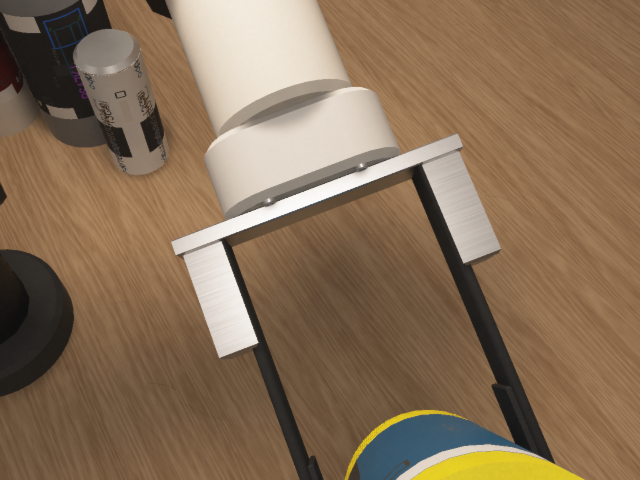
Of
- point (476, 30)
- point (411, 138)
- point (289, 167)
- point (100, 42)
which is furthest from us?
point (476, 30)

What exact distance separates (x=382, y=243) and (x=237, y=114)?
1.242 ft

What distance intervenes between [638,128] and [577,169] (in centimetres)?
8.9

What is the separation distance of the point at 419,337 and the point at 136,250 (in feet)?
0.840

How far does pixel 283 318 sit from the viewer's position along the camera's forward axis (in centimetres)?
55.6

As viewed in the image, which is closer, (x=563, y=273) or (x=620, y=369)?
(x=620, y=369)

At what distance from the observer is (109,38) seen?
1.783 ft

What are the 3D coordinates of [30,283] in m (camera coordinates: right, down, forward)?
(-0.230, 0.034, 0.534)

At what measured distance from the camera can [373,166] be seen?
23.7 cm

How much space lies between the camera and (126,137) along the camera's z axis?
58.8cm

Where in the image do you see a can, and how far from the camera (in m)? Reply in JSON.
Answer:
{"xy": [122, 100], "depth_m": 0.552}

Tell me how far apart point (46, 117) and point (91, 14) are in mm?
127

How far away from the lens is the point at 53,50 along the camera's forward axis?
55.5cm

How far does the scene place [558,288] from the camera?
0.572m

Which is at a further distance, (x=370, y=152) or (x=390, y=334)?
(x=390, y=334)

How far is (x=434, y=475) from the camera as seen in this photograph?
14.9 cm

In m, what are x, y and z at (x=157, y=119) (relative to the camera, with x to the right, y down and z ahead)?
(-0.145, -0.108, 0.602)

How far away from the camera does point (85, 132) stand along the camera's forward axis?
0.638 m
